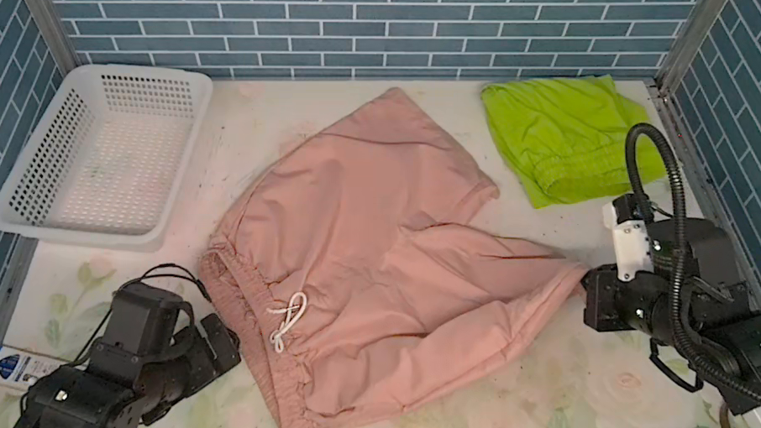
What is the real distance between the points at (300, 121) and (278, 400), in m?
0.52
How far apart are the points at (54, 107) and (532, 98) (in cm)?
86.0
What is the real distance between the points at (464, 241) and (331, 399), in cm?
32.5
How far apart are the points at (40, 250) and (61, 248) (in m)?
0.03
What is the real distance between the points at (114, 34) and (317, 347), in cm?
73.1
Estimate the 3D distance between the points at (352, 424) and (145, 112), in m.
0.68
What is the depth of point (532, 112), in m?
1.13
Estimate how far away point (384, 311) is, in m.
0.91
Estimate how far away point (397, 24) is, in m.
1.18
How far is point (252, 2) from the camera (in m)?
1.14
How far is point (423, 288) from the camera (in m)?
0.93
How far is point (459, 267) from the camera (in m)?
0.95
